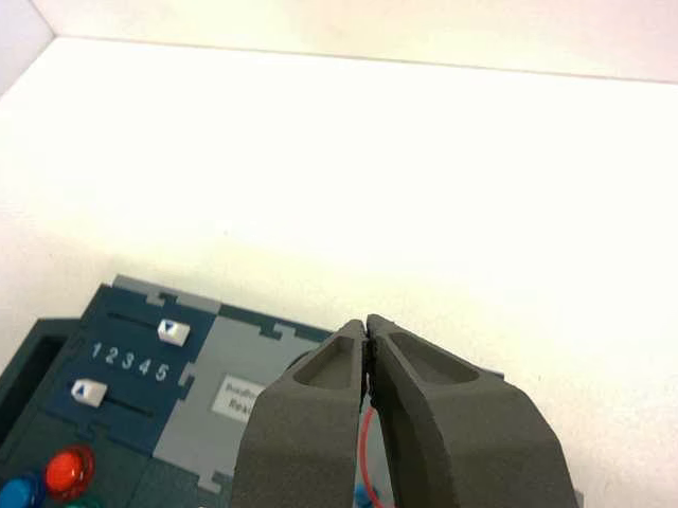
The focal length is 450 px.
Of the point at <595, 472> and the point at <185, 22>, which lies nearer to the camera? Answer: The point at <595, 472>
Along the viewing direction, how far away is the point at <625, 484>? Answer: 0.299 metres
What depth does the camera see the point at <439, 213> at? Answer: 0.429 metres
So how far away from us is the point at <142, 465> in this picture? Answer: 0.282 metres
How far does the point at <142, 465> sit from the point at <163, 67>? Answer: 0.544 metres
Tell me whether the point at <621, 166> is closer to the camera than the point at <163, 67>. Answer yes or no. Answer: Yes
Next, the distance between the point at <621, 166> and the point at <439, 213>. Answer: 0.172 metres
